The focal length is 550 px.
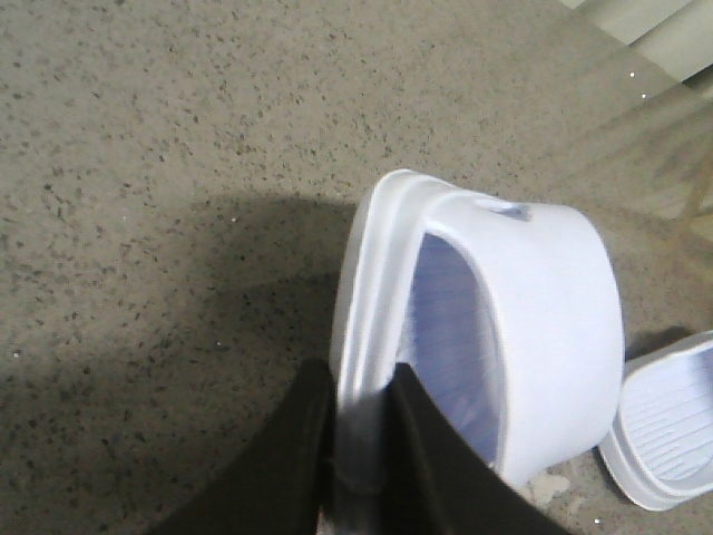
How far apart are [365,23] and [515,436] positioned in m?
0.258

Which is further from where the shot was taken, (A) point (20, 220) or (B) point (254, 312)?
(B) point (254, 312)

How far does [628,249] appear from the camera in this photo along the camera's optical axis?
453 millimetres

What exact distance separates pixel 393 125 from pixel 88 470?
219mm

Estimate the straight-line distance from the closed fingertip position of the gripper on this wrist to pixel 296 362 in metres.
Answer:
0.098

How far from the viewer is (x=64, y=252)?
0.171 metres

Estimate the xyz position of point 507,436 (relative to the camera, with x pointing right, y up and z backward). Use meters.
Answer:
(0.035, -0.044, -0.128)

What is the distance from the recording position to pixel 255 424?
0.629 ft

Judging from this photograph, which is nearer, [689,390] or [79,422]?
[79,422]

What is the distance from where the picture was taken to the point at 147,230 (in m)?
0.191

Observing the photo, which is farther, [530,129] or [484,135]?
[530,129]

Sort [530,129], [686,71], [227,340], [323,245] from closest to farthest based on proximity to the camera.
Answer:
1. [227,340]
2. [323,245]
3. [530,129]
4. [686,71]

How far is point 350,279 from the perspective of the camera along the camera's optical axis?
0.390 feet

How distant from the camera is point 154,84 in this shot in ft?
0.698

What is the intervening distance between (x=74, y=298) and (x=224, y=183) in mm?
72

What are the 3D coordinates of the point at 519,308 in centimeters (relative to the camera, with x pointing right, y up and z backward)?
(4.0, -1.6, -13.7)

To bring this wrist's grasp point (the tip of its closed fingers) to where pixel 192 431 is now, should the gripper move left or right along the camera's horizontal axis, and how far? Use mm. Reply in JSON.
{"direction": "left", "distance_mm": 52}

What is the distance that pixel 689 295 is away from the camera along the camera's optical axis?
0.505 metres

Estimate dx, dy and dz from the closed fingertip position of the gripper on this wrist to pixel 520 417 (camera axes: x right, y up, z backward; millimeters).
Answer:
(39, -7, -13)

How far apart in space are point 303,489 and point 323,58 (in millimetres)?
249

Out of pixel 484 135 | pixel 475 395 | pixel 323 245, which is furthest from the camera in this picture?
pixel 484 135

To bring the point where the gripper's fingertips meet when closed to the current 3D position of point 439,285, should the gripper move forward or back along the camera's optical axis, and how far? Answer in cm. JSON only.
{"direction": "forward", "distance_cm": 4.6}

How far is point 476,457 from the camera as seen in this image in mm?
79

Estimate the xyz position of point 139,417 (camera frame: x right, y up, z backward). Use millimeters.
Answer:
(-66, -52, -168)

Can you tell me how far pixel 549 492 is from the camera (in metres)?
0.283

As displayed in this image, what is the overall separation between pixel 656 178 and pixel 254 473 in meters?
0.589

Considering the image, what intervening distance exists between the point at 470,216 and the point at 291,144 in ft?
0.415
